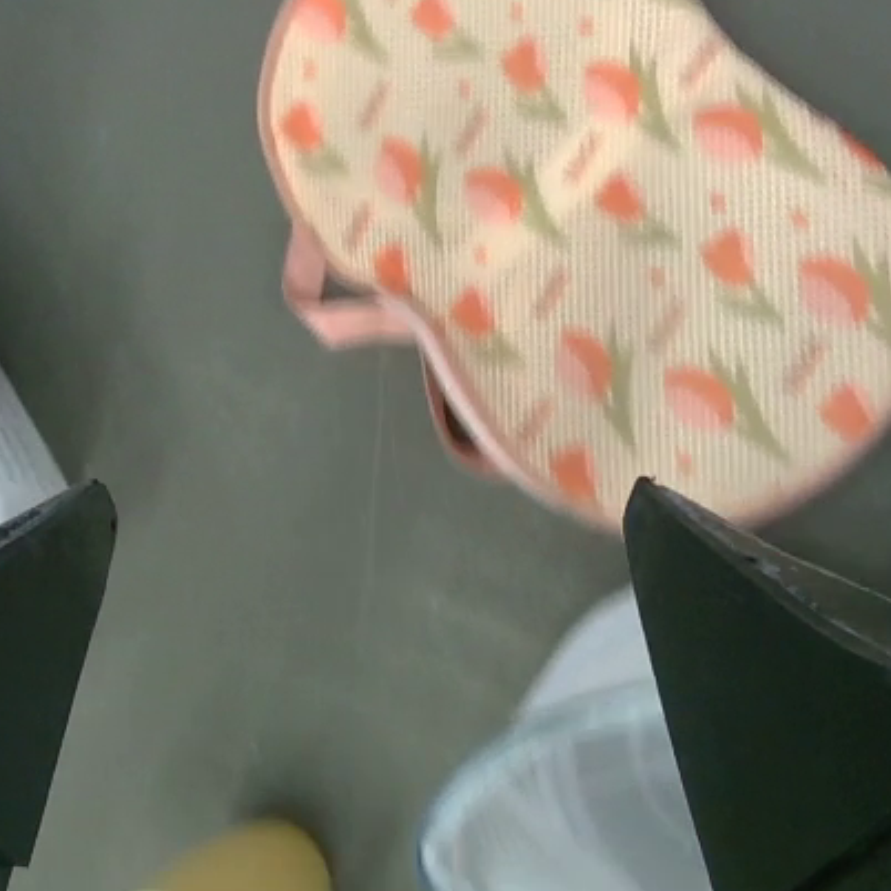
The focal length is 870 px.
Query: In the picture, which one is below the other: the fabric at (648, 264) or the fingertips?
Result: The fingertips
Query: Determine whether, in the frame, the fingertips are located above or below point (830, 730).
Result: Above
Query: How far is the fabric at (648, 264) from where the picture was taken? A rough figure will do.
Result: 36 cm
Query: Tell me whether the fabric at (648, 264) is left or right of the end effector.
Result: Right
